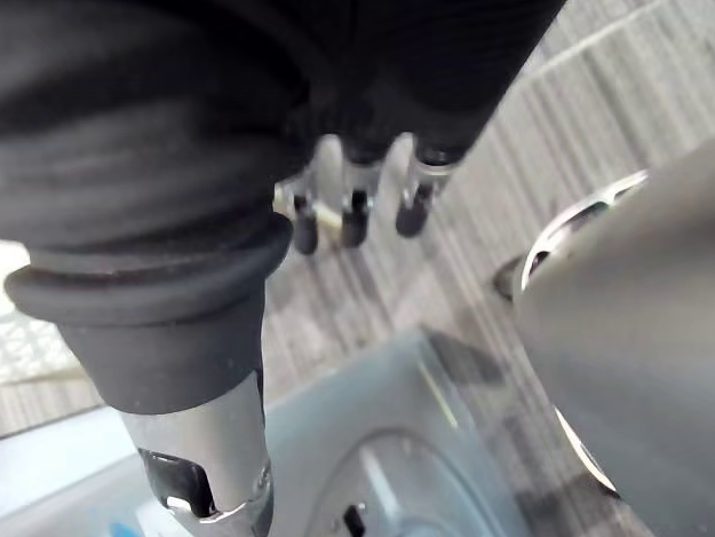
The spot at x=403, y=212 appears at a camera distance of 0.18 m.
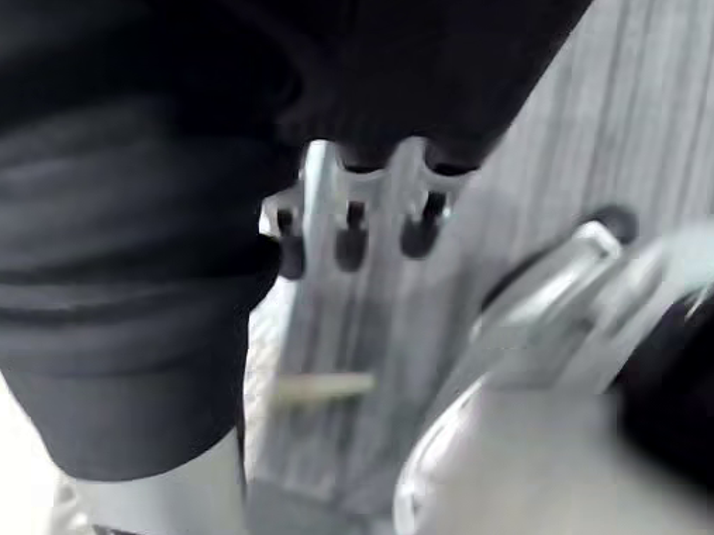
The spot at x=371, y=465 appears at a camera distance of 0.62 m.
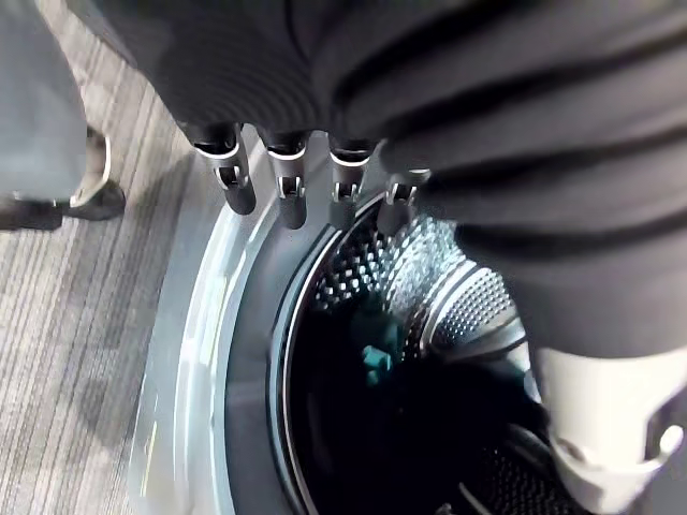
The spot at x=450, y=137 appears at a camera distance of 0.05 m.
